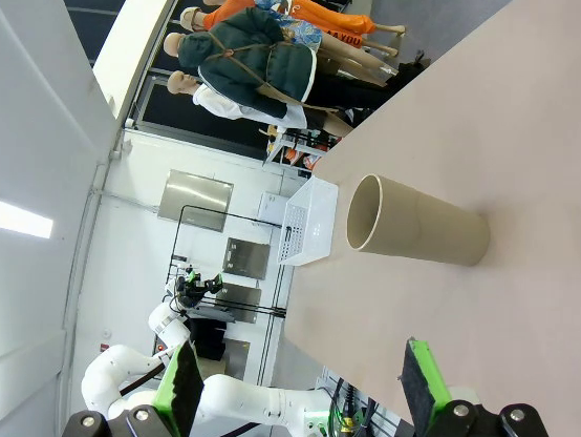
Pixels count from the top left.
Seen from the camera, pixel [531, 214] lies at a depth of 0.4 m.
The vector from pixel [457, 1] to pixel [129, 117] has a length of 3.7 m.
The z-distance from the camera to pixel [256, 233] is 4.2 m.
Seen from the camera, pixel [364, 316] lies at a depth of 0.7 m.
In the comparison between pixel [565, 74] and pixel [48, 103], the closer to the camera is pixel [565, 74].
